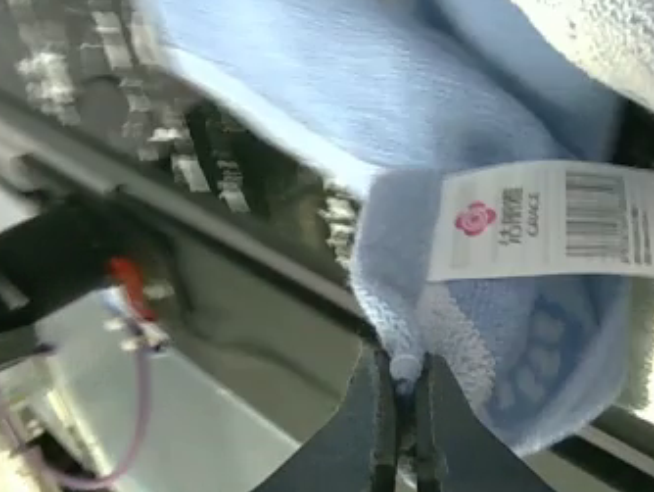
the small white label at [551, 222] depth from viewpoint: 6.5 in.
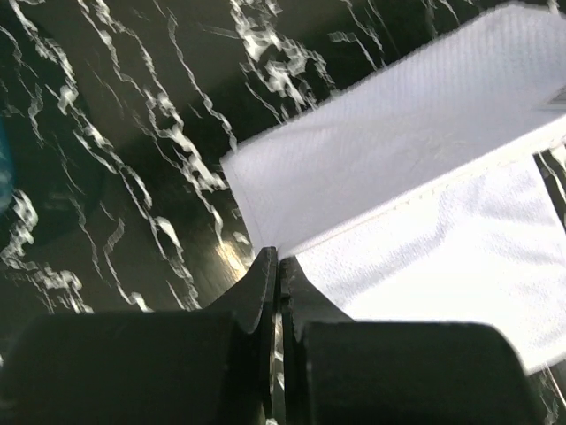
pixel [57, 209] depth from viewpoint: 11.7 in.
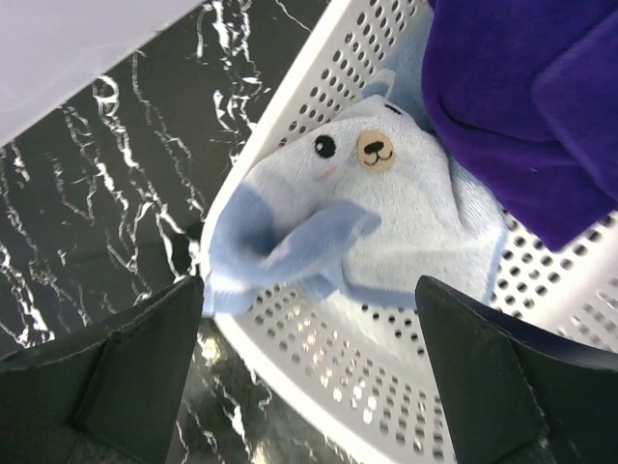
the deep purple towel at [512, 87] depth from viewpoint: 7.8 in.
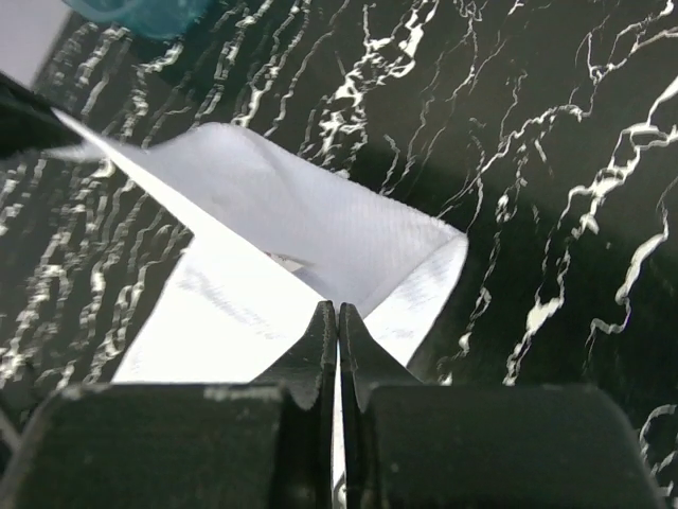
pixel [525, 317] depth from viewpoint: 11.0 in.
